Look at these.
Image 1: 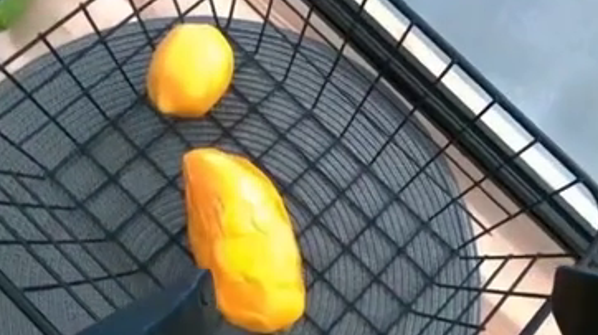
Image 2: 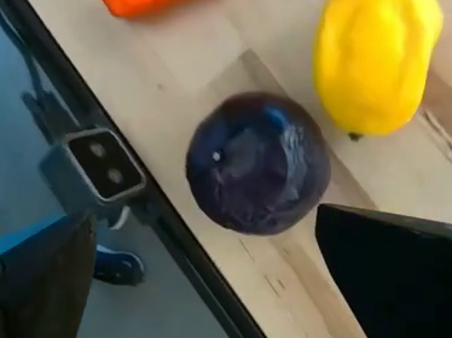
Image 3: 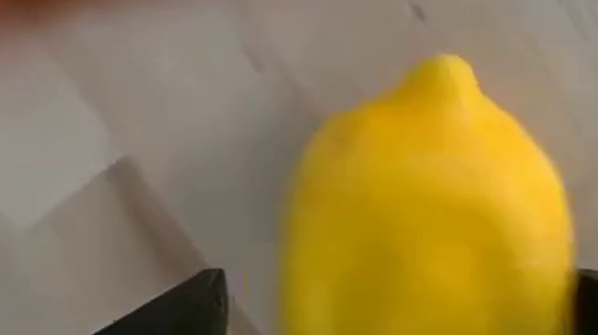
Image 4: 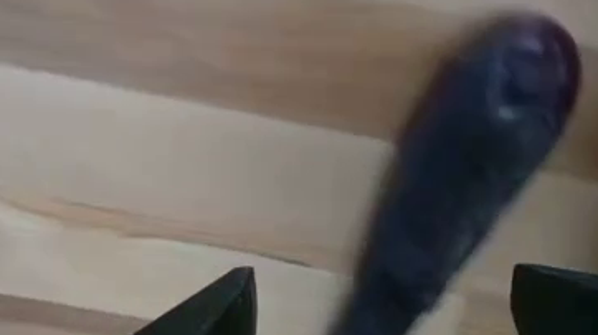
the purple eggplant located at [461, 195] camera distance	6.6 inches
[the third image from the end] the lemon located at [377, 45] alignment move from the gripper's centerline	right 2.6 inches, up 1.7 inches
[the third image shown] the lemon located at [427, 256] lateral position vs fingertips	right 0.2 inches
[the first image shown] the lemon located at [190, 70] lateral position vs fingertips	left 4.1 inches
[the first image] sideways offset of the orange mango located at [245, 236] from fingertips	left 2.5 inches
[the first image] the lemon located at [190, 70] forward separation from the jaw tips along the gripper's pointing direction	9.8 inches
